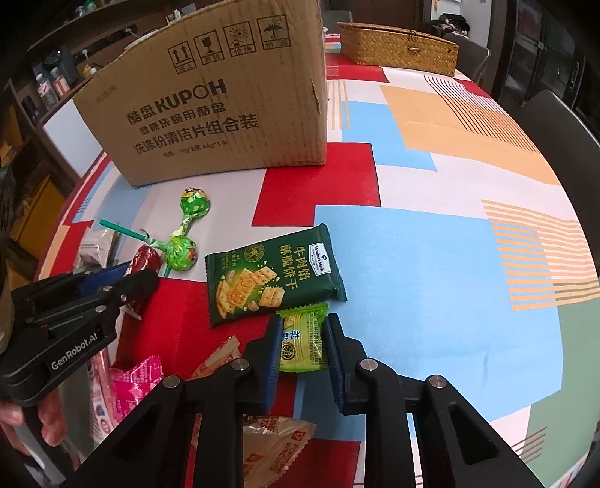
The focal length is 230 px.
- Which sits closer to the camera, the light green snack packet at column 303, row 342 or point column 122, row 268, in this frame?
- the light green snack packet at column 303, row 342
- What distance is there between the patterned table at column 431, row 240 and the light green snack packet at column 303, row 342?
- 11.0 centimeters
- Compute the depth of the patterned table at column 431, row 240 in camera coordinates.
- 14.4 centimeters
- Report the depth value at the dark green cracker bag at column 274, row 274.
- 13.4 centimeters
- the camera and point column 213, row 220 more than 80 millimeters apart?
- yes
